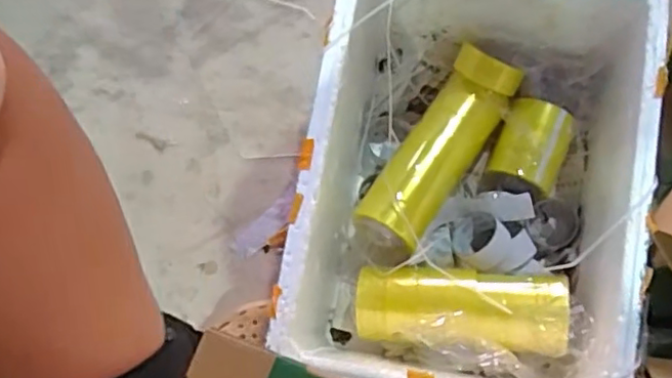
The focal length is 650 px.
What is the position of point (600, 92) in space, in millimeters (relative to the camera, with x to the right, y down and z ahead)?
(427, -156, 1014)

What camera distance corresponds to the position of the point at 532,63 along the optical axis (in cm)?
104.8

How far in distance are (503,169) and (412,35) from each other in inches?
11.07

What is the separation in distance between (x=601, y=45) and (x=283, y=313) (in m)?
0.630

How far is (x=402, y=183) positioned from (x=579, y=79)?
33.7cm

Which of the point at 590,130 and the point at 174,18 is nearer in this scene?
the point at 590,130

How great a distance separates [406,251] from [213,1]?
0.607 m

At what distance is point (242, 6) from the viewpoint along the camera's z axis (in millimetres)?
1220

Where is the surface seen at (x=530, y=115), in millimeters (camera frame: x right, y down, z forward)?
(310, -118, 1013)

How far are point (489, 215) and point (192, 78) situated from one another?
59.0cm

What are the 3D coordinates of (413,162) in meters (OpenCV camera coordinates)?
(0.120, -0.041, 0.991)

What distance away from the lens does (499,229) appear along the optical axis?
977 mm

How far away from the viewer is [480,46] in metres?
1.042

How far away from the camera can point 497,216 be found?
3.226 ft

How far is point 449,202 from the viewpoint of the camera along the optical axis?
39.87 inches

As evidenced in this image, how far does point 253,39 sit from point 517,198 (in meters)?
0.564

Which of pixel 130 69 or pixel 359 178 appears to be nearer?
pixel 359 178

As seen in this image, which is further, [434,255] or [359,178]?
[359,178]

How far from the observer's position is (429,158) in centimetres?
99.1

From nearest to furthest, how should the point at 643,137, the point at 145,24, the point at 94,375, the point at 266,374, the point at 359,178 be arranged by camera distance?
1. the point at 94,375
2. the point at 266,374
3. the point at 643,137
4. the point at 359,178
5. the point at 145,24

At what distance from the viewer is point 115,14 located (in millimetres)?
1221

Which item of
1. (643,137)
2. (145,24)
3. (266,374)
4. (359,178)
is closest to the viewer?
(266,374)

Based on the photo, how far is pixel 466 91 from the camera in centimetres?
103.2
